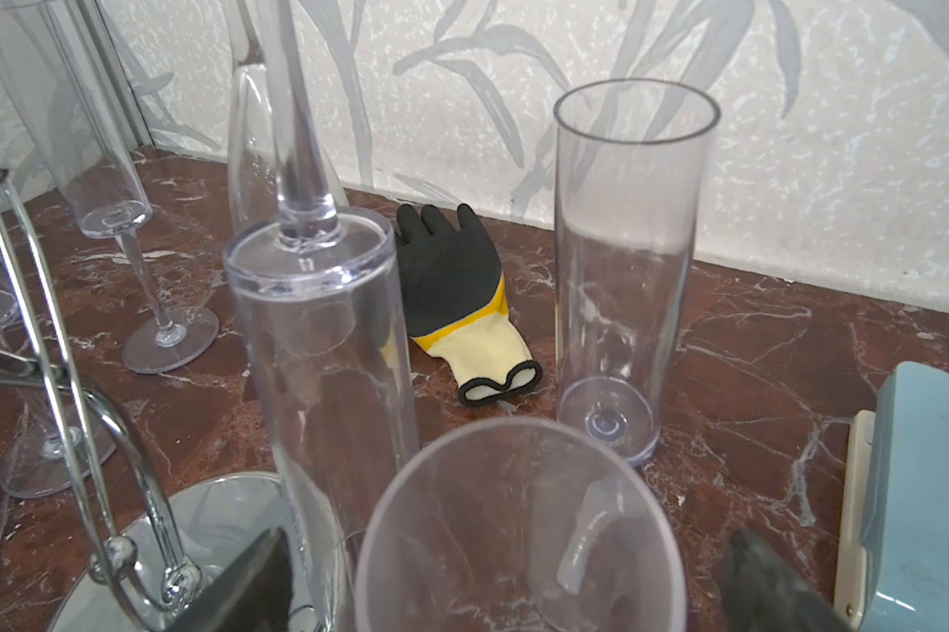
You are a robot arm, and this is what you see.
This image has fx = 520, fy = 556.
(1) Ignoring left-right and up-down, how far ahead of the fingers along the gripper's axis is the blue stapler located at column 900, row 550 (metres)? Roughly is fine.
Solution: ~0.09 metres
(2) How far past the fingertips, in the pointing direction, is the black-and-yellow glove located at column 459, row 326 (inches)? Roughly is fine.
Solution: ~11 inches
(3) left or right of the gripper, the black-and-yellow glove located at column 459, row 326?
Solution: left
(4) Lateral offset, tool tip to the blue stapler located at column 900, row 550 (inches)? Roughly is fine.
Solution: 7 inches to the right
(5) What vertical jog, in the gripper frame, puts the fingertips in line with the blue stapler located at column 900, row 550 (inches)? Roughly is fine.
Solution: 5 inches down
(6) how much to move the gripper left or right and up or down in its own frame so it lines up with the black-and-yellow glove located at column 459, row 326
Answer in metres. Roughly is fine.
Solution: 0.03 metres to the left / 0.14 metres down
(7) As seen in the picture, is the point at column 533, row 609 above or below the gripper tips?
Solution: below
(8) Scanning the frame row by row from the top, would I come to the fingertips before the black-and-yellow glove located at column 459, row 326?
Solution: no
